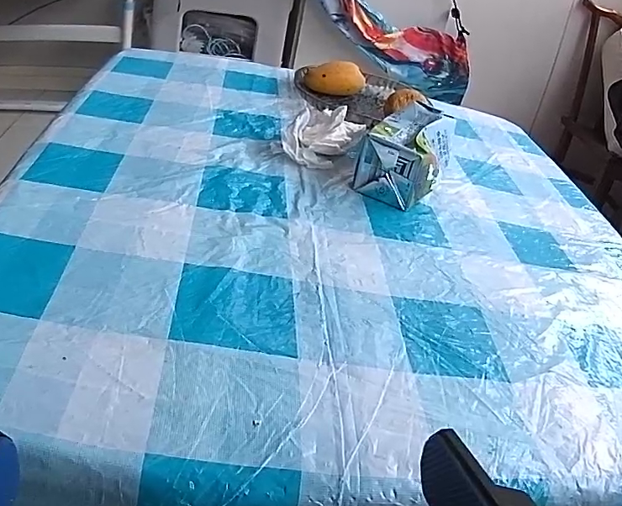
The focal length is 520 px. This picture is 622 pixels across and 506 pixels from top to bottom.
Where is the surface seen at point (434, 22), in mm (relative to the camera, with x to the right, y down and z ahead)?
(352, -616, 1275)

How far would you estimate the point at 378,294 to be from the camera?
0.262 m

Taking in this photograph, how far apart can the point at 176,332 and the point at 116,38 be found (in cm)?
127.0

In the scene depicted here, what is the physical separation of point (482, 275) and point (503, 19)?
1276 millimetres

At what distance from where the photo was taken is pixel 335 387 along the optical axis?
0.202 metres

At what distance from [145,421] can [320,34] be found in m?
1.278

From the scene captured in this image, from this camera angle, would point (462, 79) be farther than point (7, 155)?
Yes

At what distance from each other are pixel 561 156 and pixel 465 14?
21.22 inches

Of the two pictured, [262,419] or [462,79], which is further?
[462,79]

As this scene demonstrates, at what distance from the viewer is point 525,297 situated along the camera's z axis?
29.4cm

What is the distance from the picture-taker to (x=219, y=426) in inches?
6.75

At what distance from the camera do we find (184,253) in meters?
0.251

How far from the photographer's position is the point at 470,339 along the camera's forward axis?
9.84 inches

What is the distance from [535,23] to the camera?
130.2 cm

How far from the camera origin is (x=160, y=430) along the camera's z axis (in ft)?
0.537

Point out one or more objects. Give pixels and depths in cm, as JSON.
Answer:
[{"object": "mango", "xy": [332, 76], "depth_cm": 49.3}, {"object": "checked table", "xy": [221, 285], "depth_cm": 23.7}, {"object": "flattened drink carton", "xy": [399, 163], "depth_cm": 32.9}, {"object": "crumpled white tissue", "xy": [318, 135], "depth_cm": 36.2}]

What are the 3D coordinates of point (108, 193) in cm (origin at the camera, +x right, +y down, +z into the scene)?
(-11.5, -3.5, 27.9)

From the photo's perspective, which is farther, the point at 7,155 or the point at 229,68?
the point at 7,155
